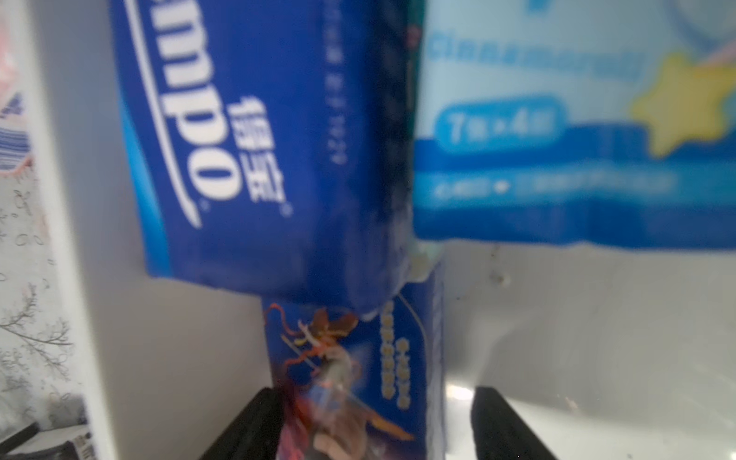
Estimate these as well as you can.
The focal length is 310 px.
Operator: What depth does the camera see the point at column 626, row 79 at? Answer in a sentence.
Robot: The range from the camera to the point at column 626, row 79 is 1.2 in.
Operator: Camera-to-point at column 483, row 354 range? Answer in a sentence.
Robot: Seen from the camera, the point at column 483, row 354 lies at a depth of 4.0 in.
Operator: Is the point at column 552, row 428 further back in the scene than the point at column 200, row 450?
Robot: yes
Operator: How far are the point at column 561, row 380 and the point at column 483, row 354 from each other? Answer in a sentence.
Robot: The distance separating the point at column 561, row 380 and the point at column 483, row 354 is roughly 0.9 in.
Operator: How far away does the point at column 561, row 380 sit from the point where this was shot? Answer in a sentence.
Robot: From the lens, the point at column 561, row 380 is about 3.8 in away.
